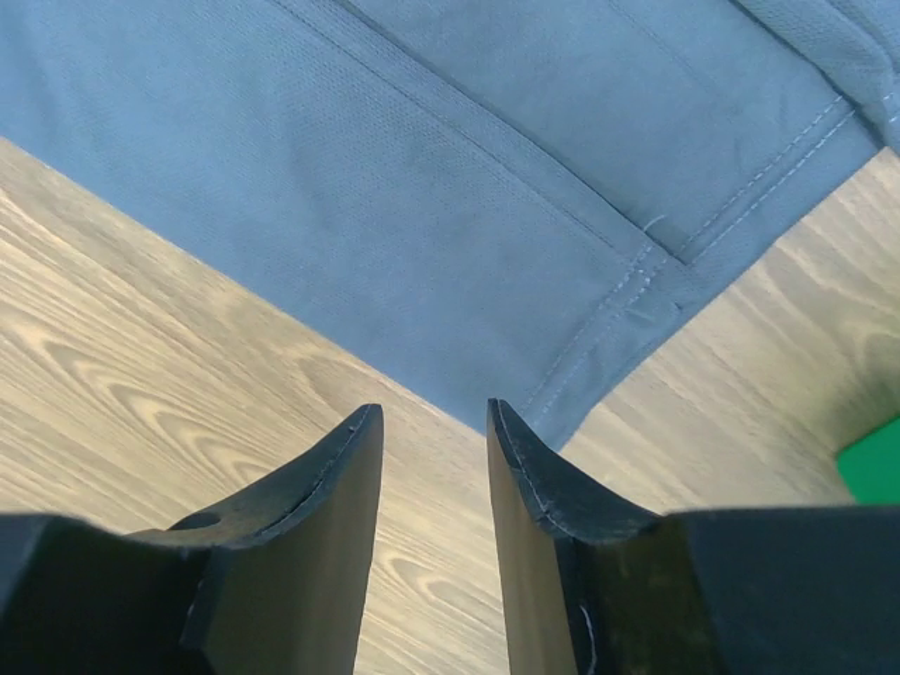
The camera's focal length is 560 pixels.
With 12 o'clock as straight ahead, which is closer to the direction of the tray at (875, 471) for a viewer at the camera looking where it looks: 3 o'clock or 9 o'clock?
A: 3 o'clock B: 9 o'clock
A: 3 o'clock
To hold on to the part of the tray at (875, 471) with a single half-width crop, which side should I cut away, right or left?
A: left B: right
A: left
